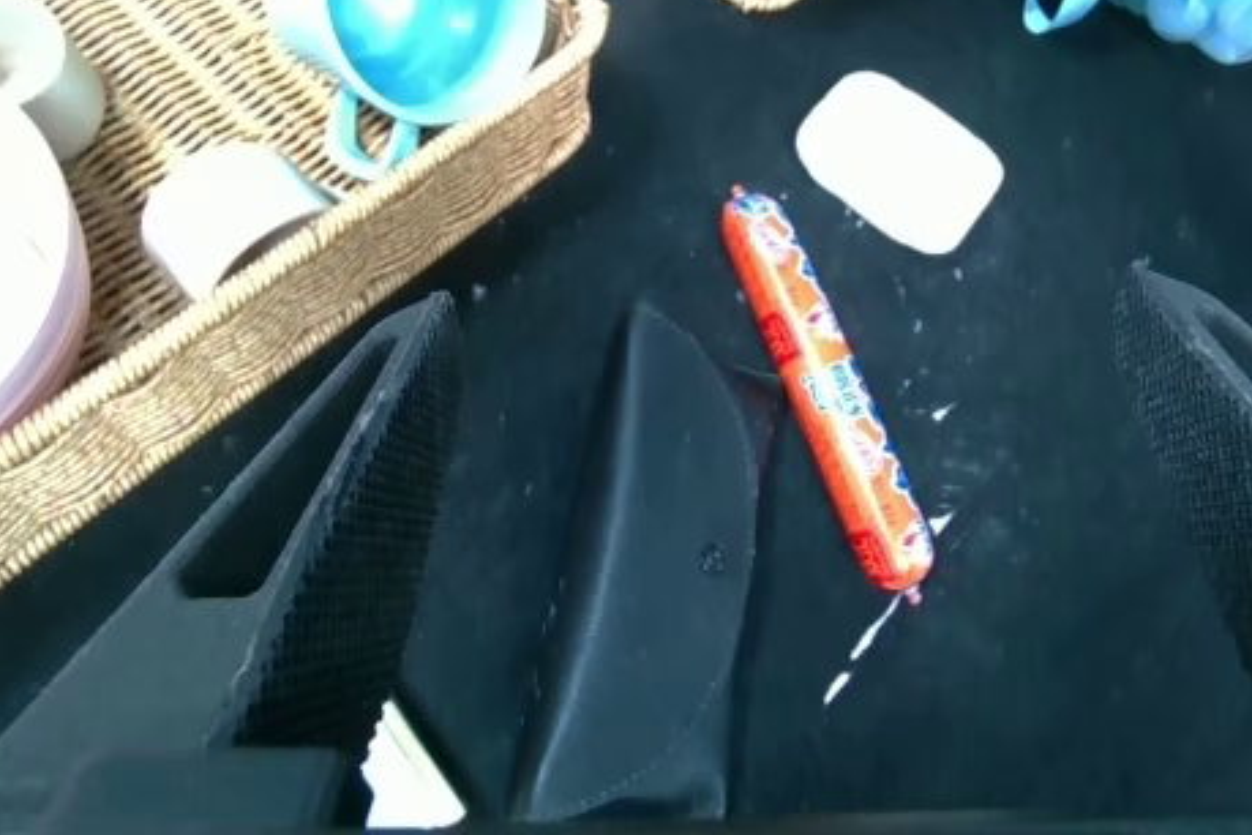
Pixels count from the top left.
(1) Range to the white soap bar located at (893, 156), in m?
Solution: 0.396
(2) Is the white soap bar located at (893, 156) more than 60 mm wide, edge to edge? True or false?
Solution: True.
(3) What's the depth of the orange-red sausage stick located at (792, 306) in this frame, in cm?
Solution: 34.1
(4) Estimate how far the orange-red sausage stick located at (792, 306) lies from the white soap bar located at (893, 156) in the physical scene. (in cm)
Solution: 10.2
